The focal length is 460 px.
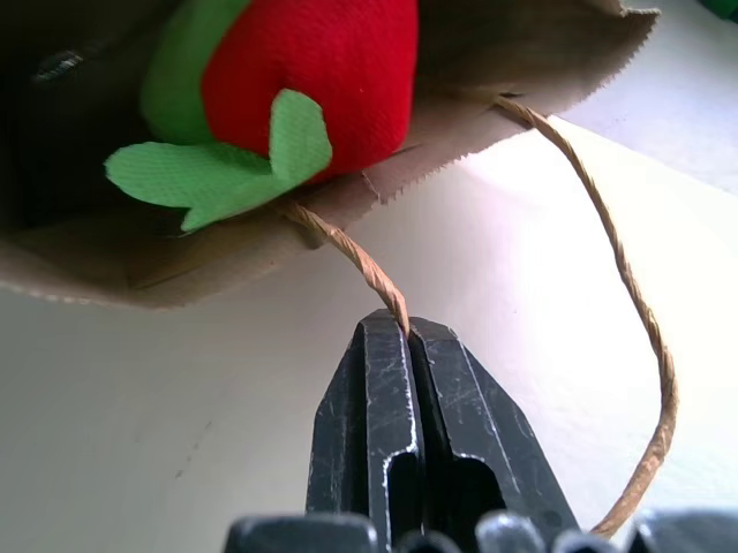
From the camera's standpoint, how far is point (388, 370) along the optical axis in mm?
69

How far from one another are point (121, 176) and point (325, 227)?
4.4 cm

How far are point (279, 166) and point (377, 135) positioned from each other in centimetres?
2.4

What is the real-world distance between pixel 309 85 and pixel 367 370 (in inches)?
2.43

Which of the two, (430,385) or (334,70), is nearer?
(430,385)

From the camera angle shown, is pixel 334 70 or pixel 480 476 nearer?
pixel 480 476

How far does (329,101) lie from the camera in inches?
3.86

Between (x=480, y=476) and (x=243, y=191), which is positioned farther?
(x=243, y=191)

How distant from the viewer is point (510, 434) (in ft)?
0.204

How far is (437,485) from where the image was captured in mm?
61

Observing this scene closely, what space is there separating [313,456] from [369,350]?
1.9cm

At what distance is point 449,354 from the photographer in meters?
0.073

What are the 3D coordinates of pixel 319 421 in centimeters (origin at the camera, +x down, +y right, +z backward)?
(2.1, -0.6, -6.6)

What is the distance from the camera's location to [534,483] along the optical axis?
0.189 ft

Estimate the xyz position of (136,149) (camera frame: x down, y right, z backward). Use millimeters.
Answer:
(-27, -48, -95)

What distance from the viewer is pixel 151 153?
0.095 m

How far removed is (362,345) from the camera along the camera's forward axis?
0.076 meters

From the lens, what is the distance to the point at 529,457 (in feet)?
0.197

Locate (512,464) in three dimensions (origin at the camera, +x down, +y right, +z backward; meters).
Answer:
(0.024, 0.019, -0.059)

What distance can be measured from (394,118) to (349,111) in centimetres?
1.1
